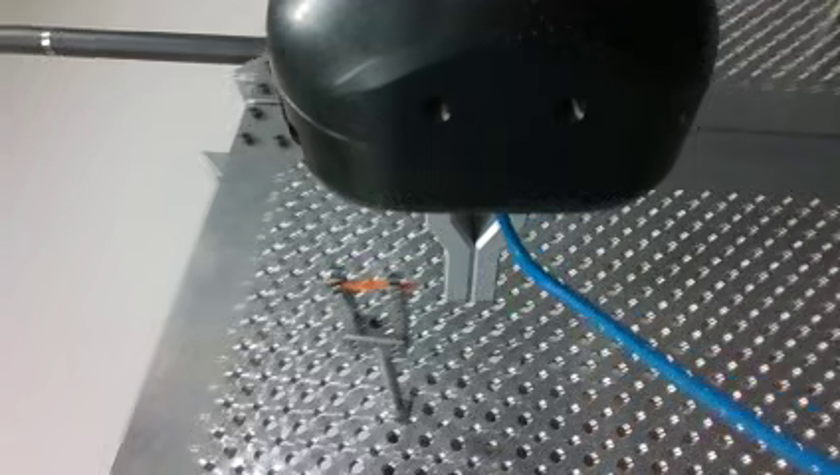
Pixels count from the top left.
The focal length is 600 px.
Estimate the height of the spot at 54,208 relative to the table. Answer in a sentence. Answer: It's 0.0 in up.
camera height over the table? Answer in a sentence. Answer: The camera is at 14.8 in.
